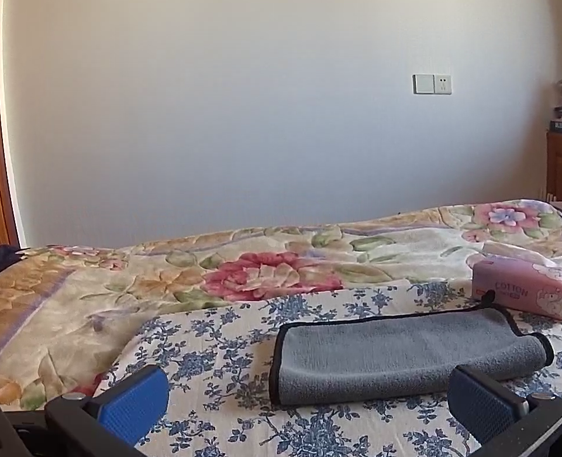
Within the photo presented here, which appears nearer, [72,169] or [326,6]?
[326,6]

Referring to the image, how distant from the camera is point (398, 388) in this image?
385mm

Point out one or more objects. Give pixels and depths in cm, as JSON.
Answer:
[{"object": "blue-flowered cloth", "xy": [319, 442], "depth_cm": 33.9}, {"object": "pink tissue box", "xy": [529, 287], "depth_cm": 52.3}, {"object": "grey towel", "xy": [400, 354], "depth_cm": 45.3}, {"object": "floral quilt", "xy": [247, 261], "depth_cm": 93.0}]

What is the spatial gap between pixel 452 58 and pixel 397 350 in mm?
1648

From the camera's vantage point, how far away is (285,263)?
2.957 ft

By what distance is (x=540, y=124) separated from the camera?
176.0 centimetres

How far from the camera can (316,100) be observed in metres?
1.757

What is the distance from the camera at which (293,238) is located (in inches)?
40.79

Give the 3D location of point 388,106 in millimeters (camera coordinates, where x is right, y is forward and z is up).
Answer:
(447, 1760, 522)

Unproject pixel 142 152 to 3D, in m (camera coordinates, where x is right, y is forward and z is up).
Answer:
(-0.594, 1.796, 0.333)

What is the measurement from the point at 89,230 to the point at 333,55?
4.314 feet

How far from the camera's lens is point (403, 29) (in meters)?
1.680

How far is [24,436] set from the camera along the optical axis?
0.263 feet

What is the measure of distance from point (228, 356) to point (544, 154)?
6.263ft

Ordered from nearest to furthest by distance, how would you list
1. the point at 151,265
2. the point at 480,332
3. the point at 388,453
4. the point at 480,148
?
1. the point at 388,453
2. the point at 480,332
3. the point at 151,265
4. the point at 480,148

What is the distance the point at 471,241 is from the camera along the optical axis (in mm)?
920

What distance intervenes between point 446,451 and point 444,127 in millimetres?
1703

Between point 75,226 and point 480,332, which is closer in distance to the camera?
point 480,332
